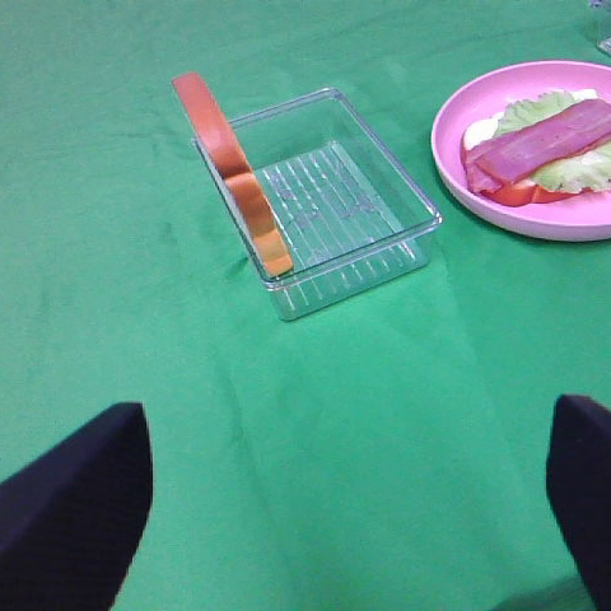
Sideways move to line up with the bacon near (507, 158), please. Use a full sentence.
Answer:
The lateral shift required before the jaws line up with the bacon near (507, 158) is 130 millimetres right.
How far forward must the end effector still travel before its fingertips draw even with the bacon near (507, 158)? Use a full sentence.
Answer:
Along where the gripper points, the separation between its tips and the bacon near (507, 158) is 387 millimetres.
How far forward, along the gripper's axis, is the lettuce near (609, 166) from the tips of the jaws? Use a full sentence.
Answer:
In the pointing direction, the distance still to close between the jaws and the lettuce near (609, 166) is 381 millimetres.
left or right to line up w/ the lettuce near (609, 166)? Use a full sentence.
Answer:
With the gripper as reference, the lettuce near (609, 166) sits to the right.
